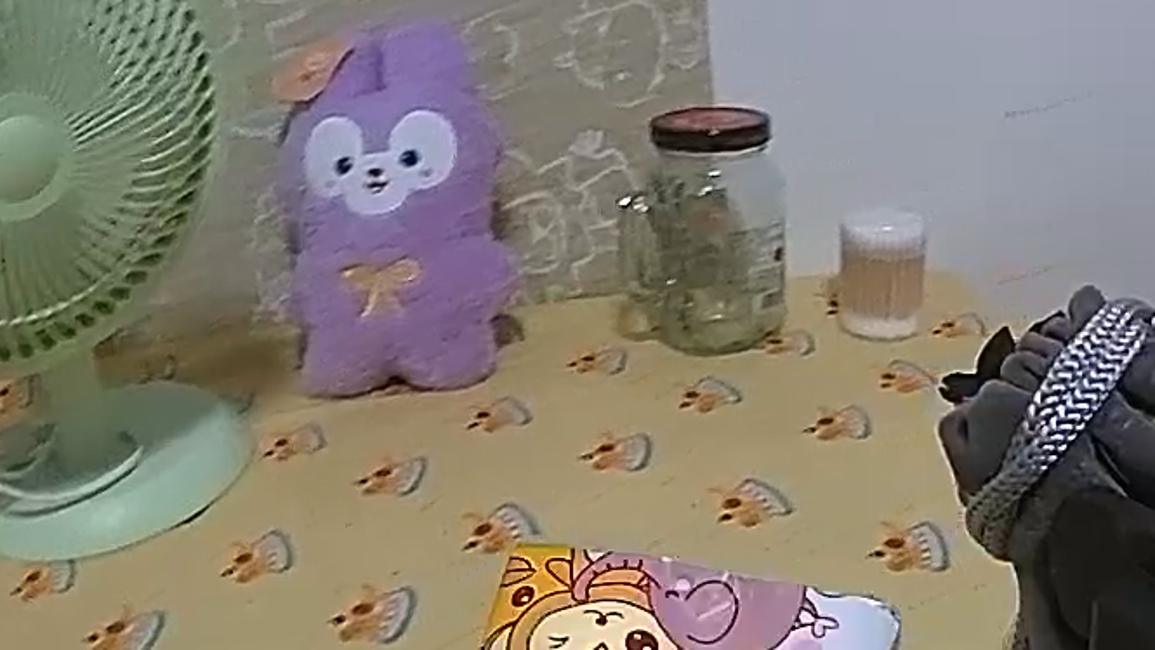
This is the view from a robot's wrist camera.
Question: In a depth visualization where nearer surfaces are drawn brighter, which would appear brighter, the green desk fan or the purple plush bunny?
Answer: the green desk fan

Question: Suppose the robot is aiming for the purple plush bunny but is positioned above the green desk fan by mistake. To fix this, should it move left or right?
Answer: right

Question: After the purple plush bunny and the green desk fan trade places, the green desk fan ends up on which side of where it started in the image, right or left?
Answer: right

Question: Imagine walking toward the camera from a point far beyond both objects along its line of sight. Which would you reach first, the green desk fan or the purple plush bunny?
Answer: the purple plush bunny

